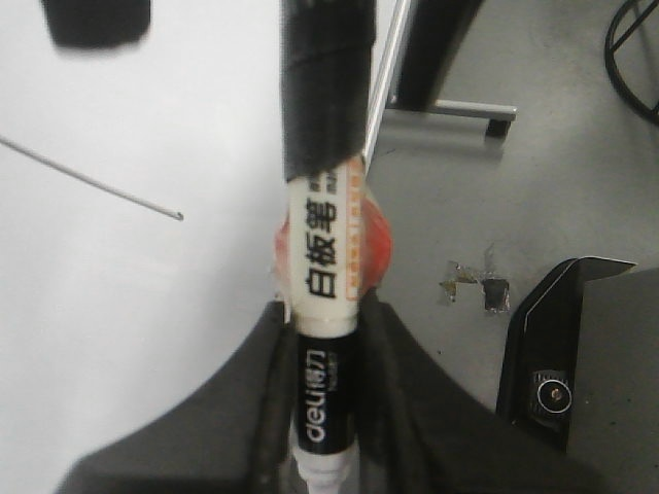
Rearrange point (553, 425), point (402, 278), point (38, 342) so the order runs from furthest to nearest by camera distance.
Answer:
point (402, 278) > point (553, 425) > point (38, 342)

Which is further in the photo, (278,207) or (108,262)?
(278,207)

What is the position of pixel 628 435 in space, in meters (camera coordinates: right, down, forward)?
(0.366, 0.260, 0.624)

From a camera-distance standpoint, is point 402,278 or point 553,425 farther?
point 402,278

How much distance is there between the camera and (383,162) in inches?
53.18

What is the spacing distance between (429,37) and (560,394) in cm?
89.7

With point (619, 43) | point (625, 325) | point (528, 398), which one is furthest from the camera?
point (619, 43)

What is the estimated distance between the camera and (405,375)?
0.288 feet

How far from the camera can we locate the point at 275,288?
0.370 metres

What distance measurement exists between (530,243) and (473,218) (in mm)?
142

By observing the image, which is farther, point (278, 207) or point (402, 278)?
point (402, 278)

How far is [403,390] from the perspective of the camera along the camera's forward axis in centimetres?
8.2

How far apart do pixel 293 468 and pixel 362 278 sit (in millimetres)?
42

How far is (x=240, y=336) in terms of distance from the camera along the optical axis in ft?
1.151

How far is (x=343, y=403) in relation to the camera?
4.47 inches

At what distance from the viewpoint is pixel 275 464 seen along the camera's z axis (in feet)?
0.209

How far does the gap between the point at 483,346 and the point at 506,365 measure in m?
0.085

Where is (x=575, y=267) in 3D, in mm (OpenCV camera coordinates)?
(477, 84, 992)

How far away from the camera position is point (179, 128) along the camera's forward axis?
326mm

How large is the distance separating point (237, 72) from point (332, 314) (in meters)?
0.282

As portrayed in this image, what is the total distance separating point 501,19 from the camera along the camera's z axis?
57.13 inches

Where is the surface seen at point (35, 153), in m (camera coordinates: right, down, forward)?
(-0.157, -0.037, 0.271)

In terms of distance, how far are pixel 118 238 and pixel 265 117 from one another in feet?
0.444
